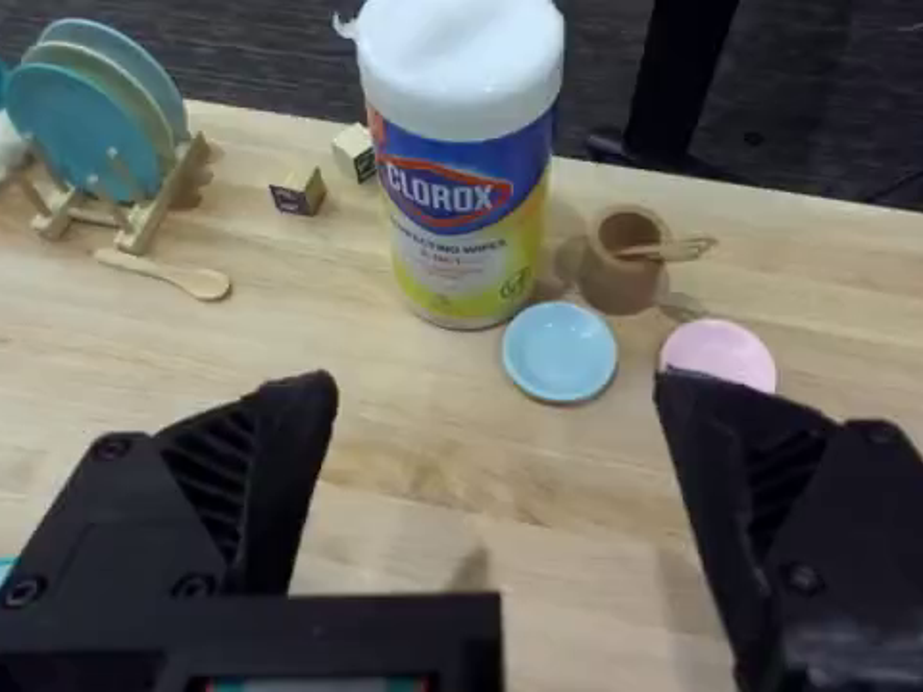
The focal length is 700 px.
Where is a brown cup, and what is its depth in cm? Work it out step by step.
Location: (622, 285)
Edge pixels: (618, 315), (628, 206)
Span in the image = sqrt((628 - 618)^2 + (315 - 206)^2) = 109 px
True span ≈ 7.9 cm
Distance = focal length * true span / span in the image = 700 * 7.9 / 109 = 50.7 cm
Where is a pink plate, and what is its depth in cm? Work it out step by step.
Location: (710, 346)
Edge pixels: (668, 338), (774, 363)
Span in the image = sqrt((774 - 668)^2 + (363 - 338)^2) = 109 px
True span ≈ 7.5 cm
Distance = focal length * true span / span in the image = 700 * 7.5 / 109 = 48.2 cm
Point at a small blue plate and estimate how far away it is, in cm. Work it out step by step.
Location: (562, 354)
Edge pixels: (502, 352), (616, 352)
Span in the image = 616 - 502 = 114 px
True span ≈ 7.8 cm
Distance = focal length * true span / span in the image = 700 * 7.8 / 114 = 47.9 cm
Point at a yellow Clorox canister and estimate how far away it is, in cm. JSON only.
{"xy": [458, 56], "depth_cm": 34.1}
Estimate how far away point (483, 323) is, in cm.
50.2
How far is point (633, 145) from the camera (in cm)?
163.5
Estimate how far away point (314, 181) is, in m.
0.552
